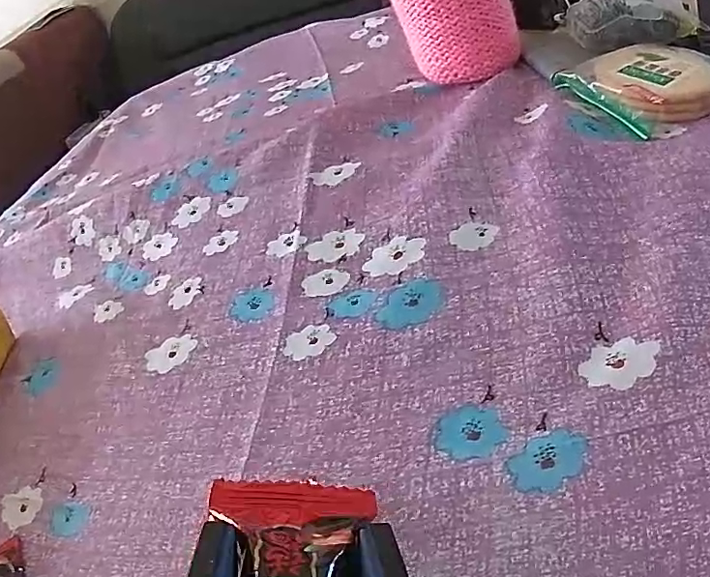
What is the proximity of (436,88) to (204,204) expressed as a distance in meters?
0.171

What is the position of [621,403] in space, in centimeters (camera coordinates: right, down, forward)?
(8.0, 3.1, 16.3)

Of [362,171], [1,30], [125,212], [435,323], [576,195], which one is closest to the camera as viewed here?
[435,323]

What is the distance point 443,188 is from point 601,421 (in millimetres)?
142

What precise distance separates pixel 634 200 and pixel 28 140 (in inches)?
62.81

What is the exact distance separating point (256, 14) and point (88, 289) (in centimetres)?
130.2

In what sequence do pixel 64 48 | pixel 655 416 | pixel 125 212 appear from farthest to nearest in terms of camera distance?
1. pixel 64 48
2. pixel 125 212
3. pixel 655 416

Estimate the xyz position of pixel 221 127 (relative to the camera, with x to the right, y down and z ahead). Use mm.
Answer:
(-108, -138, 480)

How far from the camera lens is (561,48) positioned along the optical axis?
0.367m

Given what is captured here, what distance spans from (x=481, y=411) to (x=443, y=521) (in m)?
0.039

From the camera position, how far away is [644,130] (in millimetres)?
264

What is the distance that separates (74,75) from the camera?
157.8 cm

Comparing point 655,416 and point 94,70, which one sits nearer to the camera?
point 655,416

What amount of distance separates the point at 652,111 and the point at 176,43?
4.911 ft

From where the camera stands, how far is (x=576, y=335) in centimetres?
18.9

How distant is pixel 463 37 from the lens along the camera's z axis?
358 mm

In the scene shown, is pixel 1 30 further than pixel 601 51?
Yes

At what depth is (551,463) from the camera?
0.513ft

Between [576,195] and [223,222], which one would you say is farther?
[223,222]

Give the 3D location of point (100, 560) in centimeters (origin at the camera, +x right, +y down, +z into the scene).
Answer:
(-8.7, 9.1, 17.5)

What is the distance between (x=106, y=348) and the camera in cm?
27.3

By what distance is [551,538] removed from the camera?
13.9 centimetres

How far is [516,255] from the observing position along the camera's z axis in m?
0.229
